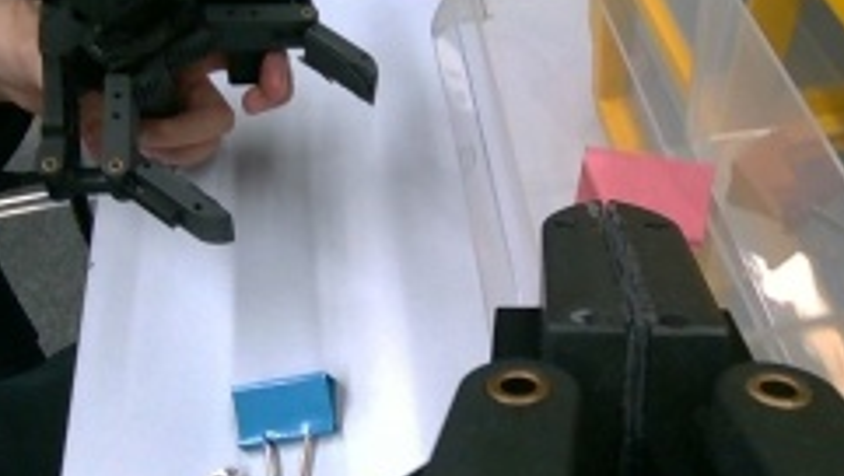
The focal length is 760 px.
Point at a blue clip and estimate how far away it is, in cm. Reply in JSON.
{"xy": [285, 407], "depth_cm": 33.0}
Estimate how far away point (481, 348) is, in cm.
35.8
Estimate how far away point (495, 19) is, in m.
0.21
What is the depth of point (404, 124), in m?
0.45
